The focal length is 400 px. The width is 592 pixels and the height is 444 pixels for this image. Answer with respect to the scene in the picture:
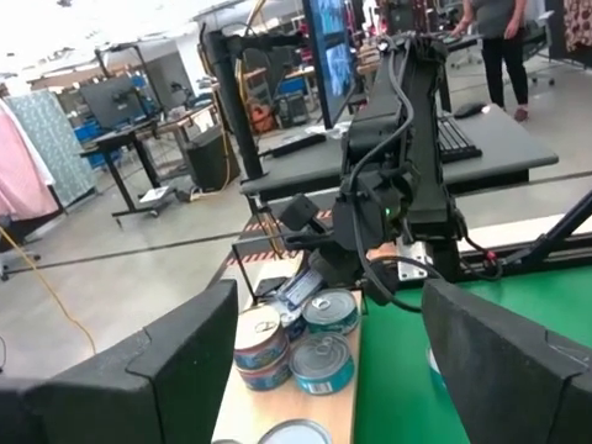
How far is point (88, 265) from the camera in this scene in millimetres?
3666

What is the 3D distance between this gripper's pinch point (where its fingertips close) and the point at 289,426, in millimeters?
359

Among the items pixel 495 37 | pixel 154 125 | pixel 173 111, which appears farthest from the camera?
pixel 173 111

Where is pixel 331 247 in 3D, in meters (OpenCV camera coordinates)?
(0.043, 0.031, 0.495)

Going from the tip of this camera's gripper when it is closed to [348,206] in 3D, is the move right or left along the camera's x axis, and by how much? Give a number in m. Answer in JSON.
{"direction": "right", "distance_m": 0.044}

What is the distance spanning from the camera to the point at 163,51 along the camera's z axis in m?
4.758

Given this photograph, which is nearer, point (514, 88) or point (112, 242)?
point (514, 88)

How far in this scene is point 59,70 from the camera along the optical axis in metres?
4.644

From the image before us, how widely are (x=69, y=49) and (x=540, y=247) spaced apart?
211.31 inches

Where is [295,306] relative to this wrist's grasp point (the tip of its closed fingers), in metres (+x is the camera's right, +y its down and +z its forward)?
(-0.011, 0.102, 0.470)

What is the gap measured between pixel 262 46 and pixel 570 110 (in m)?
3.632

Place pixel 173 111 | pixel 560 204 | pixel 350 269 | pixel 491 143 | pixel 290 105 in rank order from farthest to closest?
1. pixel 290 105
2. pixel 173 111
3. pixel 560 204
4. pixel 491 143
5. pixel 350 269

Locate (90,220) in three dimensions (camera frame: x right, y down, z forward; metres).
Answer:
(-2.584, -0.023, 4.999)

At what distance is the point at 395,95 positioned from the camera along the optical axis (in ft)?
1.602

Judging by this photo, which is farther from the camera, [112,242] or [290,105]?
[290,105]

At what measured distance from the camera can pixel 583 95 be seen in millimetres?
3810

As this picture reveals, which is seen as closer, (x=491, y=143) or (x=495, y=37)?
(x=491, y=143)

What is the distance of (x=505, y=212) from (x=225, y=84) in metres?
2.062

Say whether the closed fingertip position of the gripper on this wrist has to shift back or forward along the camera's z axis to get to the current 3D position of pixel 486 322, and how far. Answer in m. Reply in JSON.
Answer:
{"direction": "back", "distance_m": 0.032}

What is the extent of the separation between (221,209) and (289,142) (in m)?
2.843

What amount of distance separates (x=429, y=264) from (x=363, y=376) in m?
0.244

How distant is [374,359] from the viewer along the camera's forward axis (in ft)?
1.979

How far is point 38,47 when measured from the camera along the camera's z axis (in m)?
4.529

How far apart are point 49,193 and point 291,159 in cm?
494.4

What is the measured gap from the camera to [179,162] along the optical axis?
5257mm

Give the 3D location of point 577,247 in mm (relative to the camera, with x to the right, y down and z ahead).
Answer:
(478, 43, 670)

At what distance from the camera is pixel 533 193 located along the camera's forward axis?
253.4 cm
